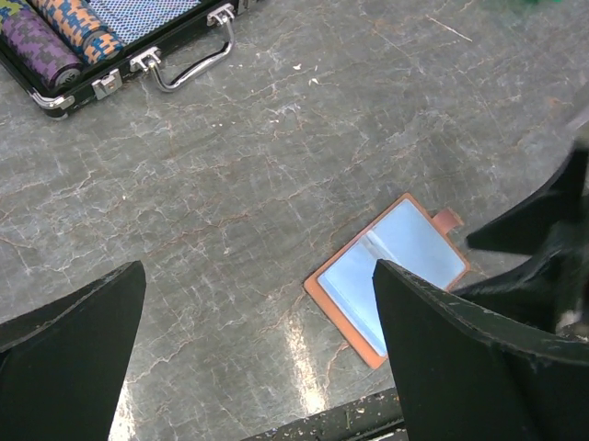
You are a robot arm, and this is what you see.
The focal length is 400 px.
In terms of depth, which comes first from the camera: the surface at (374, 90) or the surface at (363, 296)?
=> the surface at (363, 296)
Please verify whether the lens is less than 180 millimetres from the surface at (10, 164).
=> no
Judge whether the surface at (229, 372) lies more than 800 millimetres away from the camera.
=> no
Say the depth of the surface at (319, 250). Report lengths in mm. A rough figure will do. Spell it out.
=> three hundred ninety-seven millimetres
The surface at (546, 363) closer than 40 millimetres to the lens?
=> no
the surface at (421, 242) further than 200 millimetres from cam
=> yes
